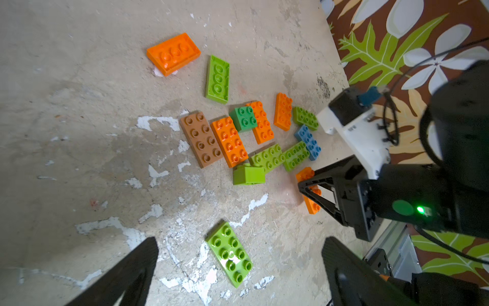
In OpenGL-style texture coordinates with v = 0 at the bottom of the image, which has the greater v, the lone lime brick near <230, 254> or the upturned lime brick near <217, 79>?
=> the upturned lime brick
Which side of the lone lime brick near <230, 254>, right or left as the camera sees it, would you poke so that it slides closer to the blue brick near <308, 142>?
=> left
In a horizontally flipped copy of this photo, is the lego bricks to the right or left of the upturned orange brick near <173, 52>?
=> left
A robot reported the lone lime brick near <230, 254> as the more distant object compared with the flat lime brick near <296, 156>. Was that report accurate?
=> no
Pulling a string tight with the flat lime brick near <296, 156> as the anchor and the upturned orange brick near <173, 52> as the far end, which way does it stretch in the image, left or right?
=> left
If you scanned the image starting at its right edge, which would you reach last, the blue brick near <308, 142> or the long orange brick near <230, 141>?
=> the long orange brick
